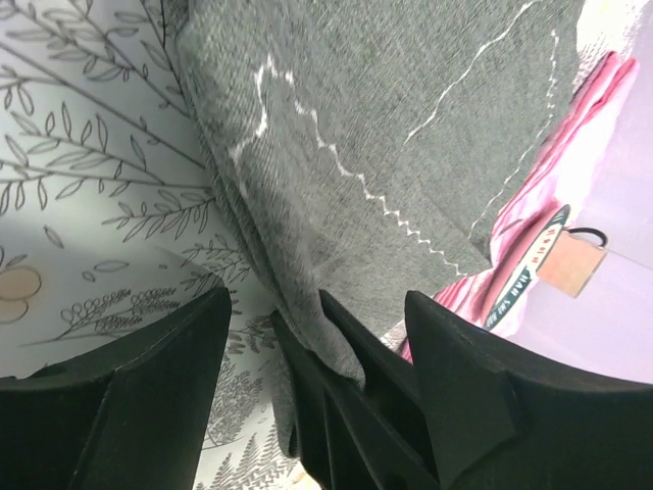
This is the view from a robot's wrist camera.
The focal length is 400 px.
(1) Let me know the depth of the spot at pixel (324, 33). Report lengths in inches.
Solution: It's about 4.5 inches away.
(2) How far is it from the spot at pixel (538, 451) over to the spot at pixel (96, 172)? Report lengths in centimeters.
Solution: Just about 10.6 centimeters.
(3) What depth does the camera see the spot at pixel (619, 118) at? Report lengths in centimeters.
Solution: Maybe 53.5 centimeters.
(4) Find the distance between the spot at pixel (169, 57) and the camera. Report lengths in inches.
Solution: 3.7 inches, roughly.
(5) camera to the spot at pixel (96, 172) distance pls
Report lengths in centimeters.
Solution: I'd say 9.5 centimeters.
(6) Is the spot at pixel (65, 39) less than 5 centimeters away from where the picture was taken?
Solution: No.
